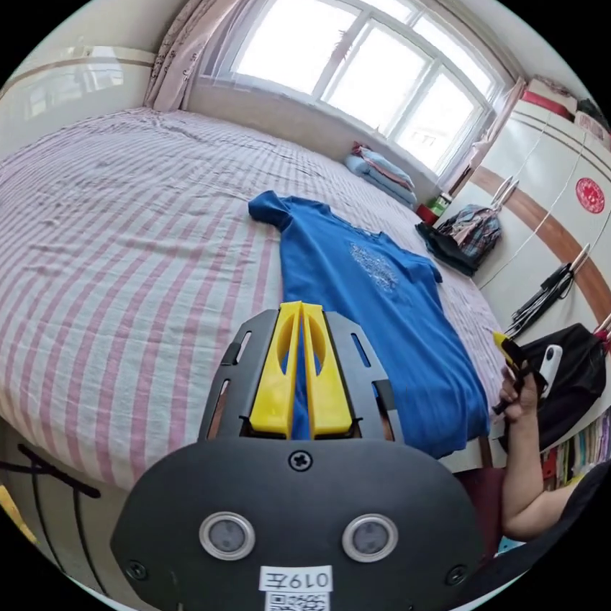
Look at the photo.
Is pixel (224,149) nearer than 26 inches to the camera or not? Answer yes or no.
No

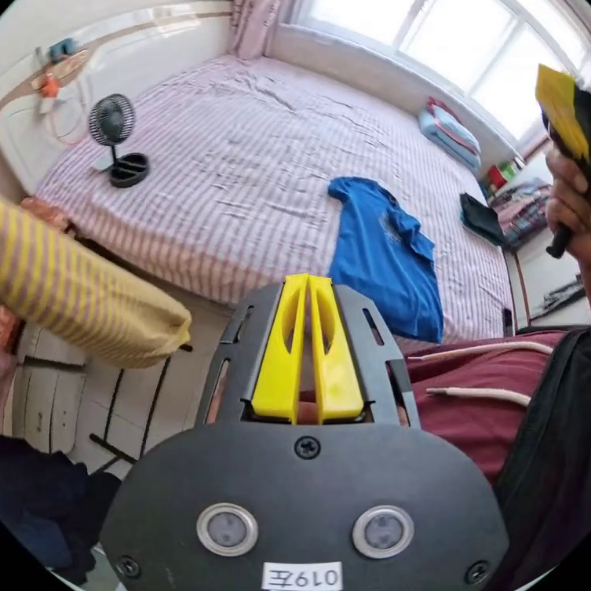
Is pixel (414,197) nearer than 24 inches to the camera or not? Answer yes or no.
No

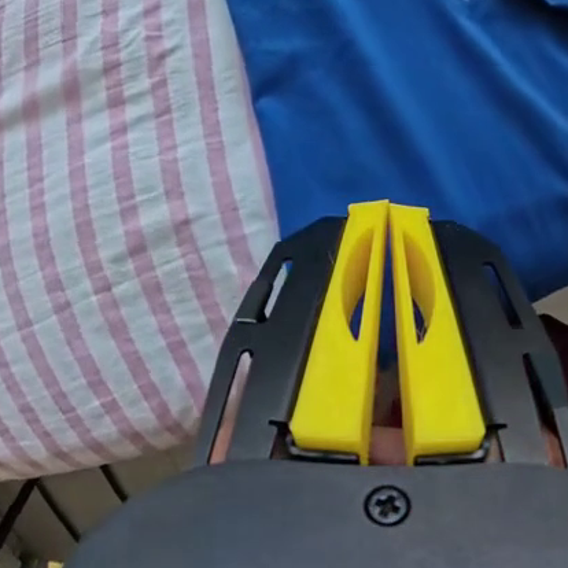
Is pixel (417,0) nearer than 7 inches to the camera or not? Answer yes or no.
No

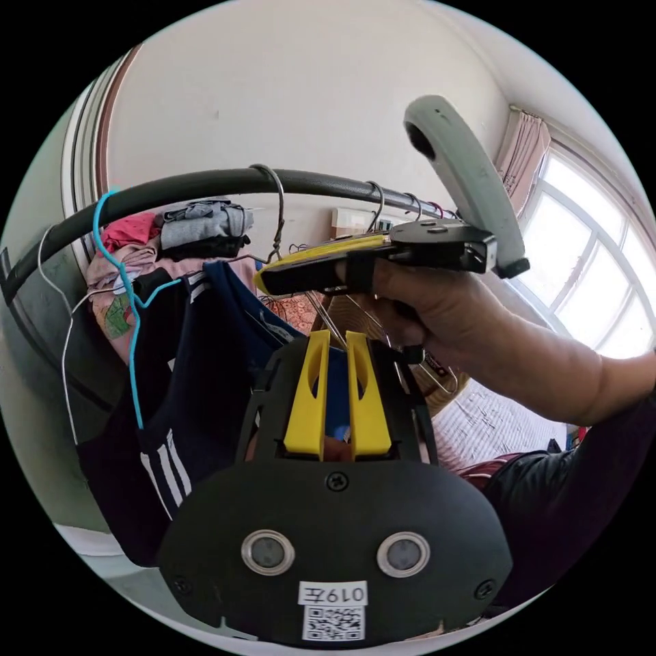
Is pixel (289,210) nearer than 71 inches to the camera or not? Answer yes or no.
Yes

